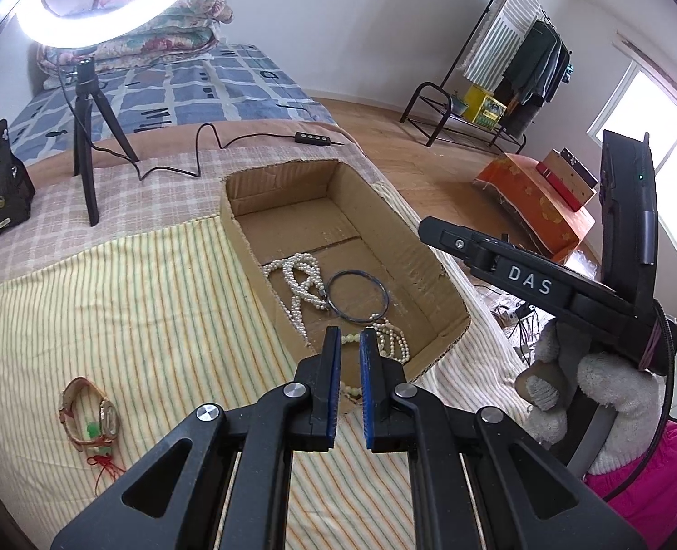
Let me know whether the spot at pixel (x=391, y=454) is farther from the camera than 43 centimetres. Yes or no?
No.
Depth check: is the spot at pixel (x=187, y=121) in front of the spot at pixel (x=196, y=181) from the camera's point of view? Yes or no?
No.
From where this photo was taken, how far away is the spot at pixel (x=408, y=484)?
20.0 centimetres.
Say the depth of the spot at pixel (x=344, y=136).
56.5 centimetres.
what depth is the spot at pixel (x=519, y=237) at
133.1 centimetres.
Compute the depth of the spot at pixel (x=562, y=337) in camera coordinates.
11.6 centimetres.
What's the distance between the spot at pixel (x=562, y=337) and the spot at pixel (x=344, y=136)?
57.5 centimetres.
